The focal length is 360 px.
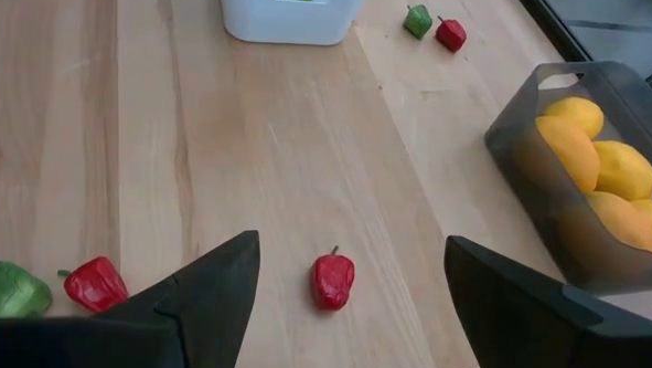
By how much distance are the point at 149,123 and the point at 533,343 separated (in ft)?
0.929

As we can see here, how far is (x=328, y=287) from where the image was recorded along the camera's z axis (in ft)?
0.743

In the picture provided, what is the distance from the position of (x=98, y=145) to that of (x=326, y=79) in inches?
8.04

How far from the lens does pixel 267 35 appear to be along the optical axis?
341mm

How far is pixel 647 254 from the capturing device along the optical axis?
24.4cm

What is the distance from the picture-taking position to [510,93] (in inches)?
16.39

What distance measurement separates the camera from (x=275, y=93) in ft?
1.063

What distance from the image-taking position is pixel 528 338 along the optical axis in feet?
0.229

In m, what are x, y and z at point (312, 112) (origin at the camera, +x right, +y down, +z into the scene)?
(-0.012, -0.065, 0.324)

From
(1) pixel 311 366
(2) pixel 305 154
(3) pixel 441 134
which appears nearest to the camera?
(1) pixel 311 366

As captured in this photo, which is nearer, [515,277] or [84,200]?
[515,277]

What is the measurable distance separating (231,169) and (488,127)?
269mm

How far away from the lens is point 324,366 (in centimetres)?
22.3

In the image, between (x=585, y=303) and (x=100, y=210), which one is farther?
(x=100, y=210)

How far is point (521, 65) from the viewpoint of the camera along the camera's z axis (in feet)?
1.484

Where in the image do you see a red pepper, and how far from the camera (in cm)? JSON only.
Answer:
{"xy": [334, 280], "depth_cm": 23.0}

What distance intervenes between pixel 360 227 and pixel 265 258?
0.078 metres

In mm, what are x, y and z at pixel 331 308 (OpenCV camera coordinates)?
(3, 80, 229)
